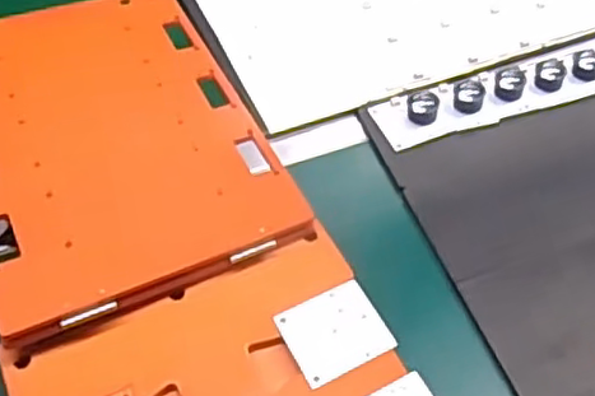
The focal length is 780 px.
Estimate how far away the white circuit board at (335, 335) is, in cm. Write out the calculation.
Edge pixels: (292, 356), (377, 312)
Real size ≈ 4.8 cm
Size in the image = √((377 - 292)² + (356 - 312)²) = 96 px
Distance = focal length · real size / size in the image = 780 · 4.8 / 96 = 39.0 cm
